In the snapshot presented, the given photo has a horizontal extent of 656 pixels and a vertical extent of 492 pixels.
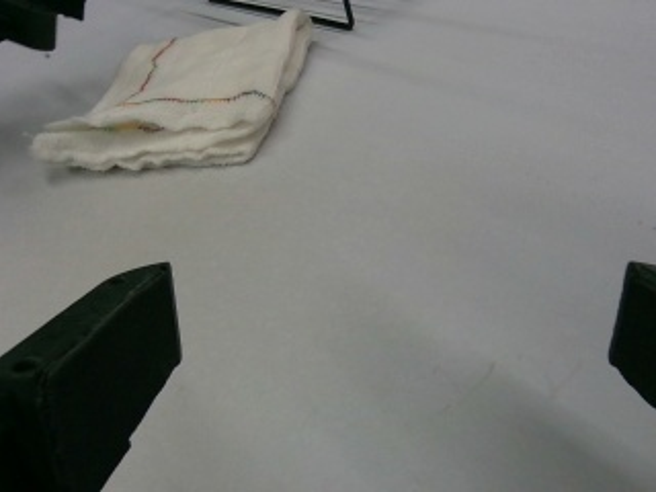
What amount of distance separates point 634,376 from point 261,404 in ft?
0.364

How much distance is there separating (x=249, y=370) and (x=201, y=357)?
0.070 ft

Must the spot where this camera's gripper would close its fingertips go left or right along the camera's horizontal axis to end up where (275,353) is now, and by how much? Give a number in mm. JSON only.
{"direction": "left", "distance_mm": 34}

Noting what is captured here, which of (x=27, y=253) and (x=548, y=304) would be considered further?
(x=27, y=253)

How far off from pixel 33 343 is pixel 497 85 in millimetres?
238

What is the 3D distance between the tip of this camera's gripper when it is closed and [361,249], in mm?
73

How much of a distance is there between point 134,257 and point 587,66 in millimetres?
250

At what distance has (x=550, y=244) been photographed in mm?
162

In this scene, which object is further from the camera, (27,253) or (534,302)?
(27,253)

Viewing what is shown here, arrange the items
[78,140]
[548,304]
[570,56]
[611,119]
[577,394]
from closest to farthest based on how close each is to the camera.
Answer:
[577,394], [548,304], [611,119], [570,56], [78,140]

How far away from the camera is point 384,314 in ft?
0.531

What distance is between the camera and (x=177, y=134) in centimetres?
26.2

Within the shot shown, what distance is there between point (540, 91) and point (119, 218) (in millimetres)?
230

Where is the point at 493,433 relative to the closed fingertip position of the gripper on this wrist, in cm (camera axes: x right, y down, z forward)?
(3.3, 4.8, 1.5)

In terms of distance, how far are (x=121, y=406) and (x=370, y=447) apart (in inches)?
3.26

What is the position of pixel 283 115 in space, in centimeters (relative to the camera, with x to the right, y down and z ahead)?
(-2.6, -7.8, 26.9)

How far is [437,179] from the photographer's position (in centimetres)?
20.0

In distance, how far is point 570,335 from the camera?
0.454 feet

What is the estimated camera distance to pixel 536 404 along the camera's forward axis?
128mm

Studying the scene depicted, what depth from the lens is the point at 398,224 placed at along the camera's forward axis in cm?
18.8

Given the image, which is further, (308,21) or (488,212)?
(308,21)

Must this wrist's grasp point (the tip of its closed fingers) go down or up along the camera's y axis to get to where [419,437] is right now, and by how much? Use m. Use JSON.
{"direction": "down", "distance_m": 0.051}

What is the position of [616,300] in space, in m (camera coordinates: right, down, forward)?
(0.095, 0.018, 0.142)

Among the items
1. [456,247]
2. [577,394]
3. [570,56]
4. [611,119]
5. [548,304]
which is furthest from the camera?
[570,56]

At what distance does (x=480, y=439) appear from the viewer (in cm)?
12.6

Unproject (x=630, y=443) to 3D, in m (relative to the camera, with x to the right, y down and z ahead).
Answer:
(0.082, 0.053, 0.115)

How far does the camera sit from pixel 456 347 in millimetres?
146
